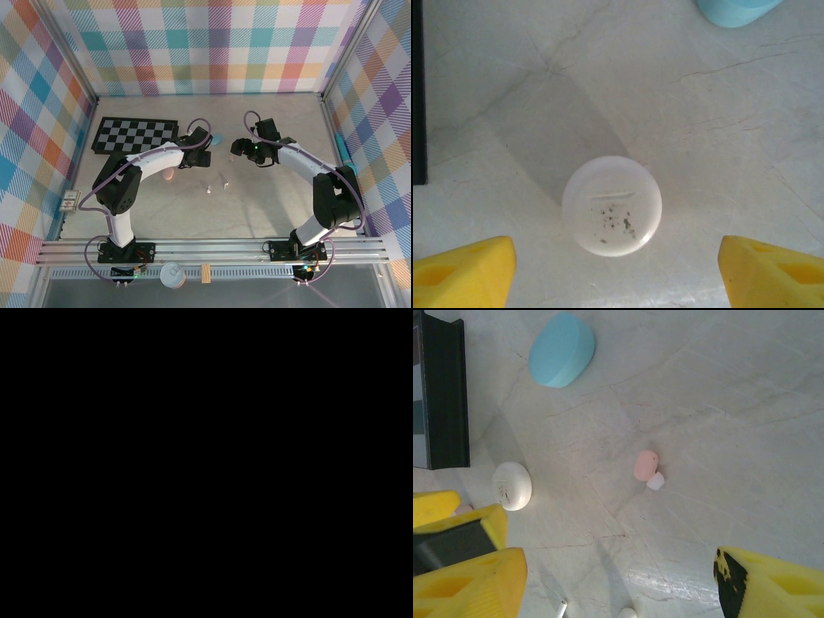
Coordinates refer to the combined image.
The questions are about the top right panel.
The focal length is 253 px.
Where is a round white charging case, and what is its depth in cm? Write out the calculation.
Pixel: (613, 205)
Edge pixels: (611, 156), (611, 256)
Apparent size = 256 - 156 = 100 px
True size ≈ 4.8 cm
Distance from the camera = focal length × true size / apparent size = 253 × 4.8 / 100 = 12.1 cm
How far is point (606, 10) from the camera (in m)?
0.138
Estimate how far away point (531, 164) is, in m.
0.138
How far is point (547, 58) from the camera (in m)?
0.138
